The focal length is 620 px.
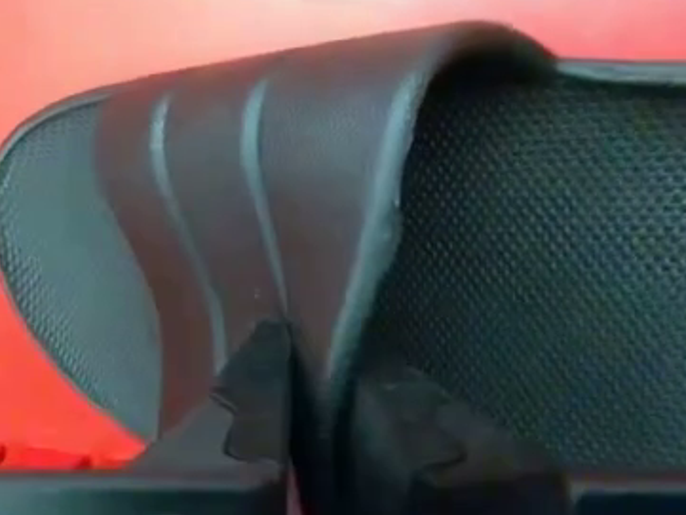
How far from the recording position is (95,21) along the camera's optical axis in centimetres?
16.3

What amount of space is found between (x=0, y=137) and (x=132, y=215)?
6.5 cm

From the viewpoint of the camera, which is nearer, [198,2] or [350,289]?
[350,289]

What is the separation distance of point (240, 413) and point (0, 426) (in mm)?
177

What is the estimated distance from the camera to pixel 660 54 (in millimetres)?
157

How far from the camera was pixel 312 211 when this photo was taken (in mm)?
97

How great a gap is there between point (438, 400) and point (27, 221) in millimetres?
134

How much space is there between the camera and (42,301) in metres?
0.167

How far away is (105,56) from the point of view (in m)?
0.165

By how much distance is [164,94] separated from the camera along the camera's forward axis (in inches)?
5.22

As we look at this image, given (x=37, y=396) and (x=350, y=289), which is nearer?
(x=350, y=289)

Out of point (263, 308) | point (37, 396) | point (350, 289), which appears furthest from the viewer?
point (37, 396)

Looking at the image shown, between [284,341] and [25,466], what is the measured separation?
0.154 metres

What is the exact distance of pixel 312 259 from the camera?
9.6cm

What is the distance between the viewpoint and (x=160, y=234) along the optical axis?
13.9 centimetres

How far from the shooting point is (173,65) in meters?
0.165

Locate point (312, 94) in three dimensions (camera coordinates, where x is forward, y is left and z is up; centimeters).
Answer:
(10.1, 0.5, 2.7)

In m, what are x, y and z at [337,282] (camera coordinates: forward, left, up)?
(0.088, 0.001, -0.003)

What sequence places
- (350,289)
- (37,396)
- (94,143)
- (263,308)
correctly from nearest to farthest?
(350,289) < (263,308) < (94,143) < (37,396)

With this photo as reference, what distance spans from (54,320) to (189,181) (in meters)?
0.076

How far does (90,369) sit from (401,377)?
4.78 inches

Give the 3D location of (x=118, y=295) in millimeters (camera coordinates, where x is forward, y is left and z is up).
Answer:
(163, 62, -11)

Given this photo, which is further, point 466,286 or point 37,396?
point 37,396
